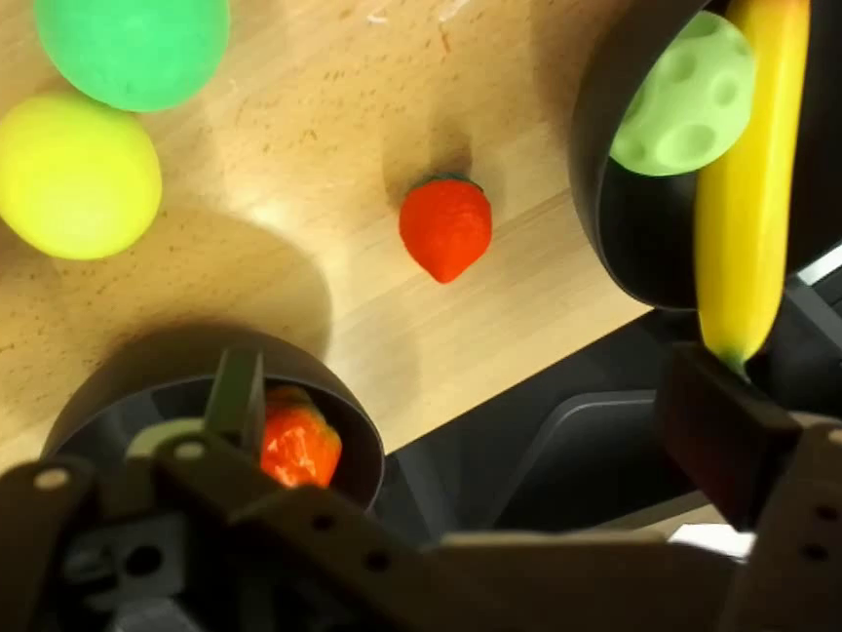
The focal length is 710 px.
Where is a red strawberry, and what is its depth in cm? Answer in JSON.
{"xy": [444, 230], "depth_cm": 31.6}
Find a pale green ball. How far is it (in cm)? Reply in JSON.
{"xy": [691, 101], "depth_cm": 27.2}
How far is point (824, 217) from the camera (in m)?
0.34
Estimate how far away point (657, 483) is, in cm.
139.3
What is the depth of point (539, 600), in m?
0.09
